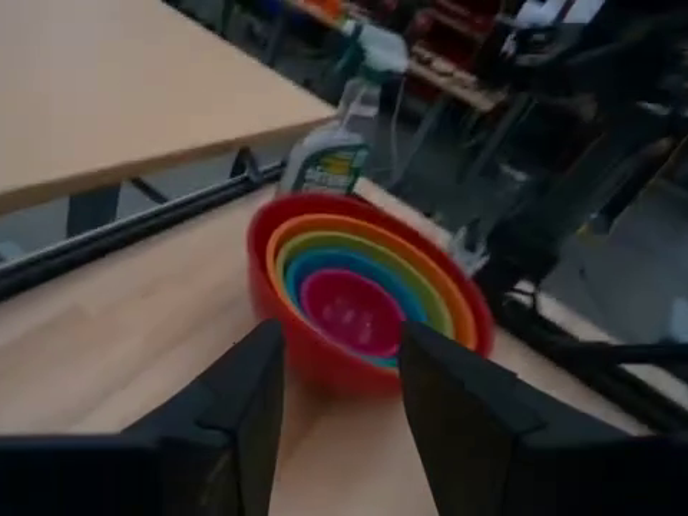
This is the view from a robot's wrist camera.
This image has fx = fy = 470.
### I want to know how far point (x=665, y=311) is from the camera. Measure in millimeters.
2939

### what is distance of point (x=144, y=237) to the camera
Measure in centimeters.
50.7

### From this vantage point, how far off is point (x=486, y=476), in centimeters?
6.8

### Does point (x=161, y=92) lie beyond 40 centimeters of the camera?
Yes

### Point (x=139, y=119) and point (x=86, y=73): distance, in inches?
5.3

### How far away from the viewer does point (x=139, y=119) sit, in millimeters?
634

